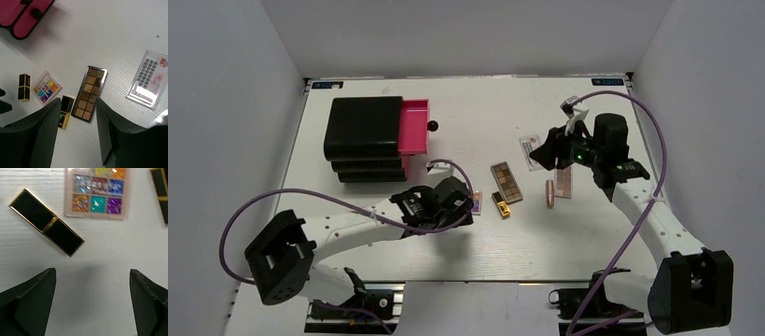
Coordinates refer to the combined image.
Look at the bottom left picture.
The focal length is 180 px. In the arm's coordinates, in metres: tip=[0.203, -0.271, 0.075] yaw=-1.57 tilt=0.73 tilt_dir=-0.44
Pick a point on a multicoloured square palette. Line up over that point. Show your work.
Multicoloured square palette: pixel (98, 186)
Going straight down, the gripper lands at: (74, 255)
Offset right in the picture ≈ 0.026 m
Offset up in the picture ≈ 0.075 m
Picture right, in the arm's axes = (cos(yaw), sin(yaw)) = (cos(-1.57), sin(-1.57)) = (0.001, -1.000)
Picture up, in the arm's axes = (-sin(yaw), cos(yaw)) = (1.000, 0.001)
Move = offset right × picture right + offset up × picture up = 0.026 × (0.001, -1.000) + 0.075 × (1.000, 0.001) = (0.075, -0.026) m
Target = tip + move = (0.203, -0.271) + (0.075, -0.026) = (0.278, -0.297) m
Length of the move = √(0.075² + (-0.026)²) = 0.079 m
Lined up to begin with (within 0.02 m)? 0.079 ≥ 0.02, so no
